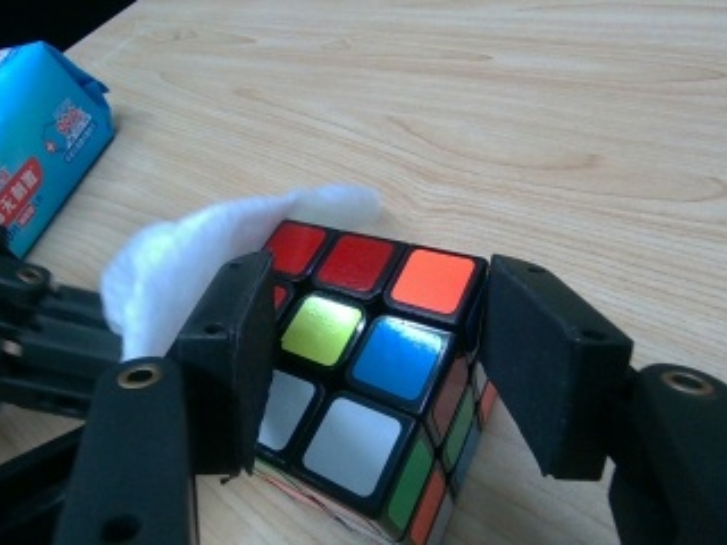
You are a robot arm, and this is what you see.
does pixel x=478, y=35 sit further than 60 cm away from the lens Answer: No.
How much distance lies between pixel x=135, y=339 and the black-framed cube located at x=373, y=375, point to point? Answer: Around 5.1 cm.
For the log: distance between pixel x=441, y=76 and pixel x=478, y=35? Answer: Straight line: 3.9 cm.
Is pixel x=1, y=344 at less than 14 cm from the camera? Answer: Yes.
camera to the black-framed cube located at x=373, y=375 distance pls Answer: Somewhere near 9.2 cm.
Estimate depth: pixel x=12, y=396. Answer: 10.1 cm from the camera.
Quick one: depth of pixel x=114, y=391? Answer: Looks like 6.0 cm.
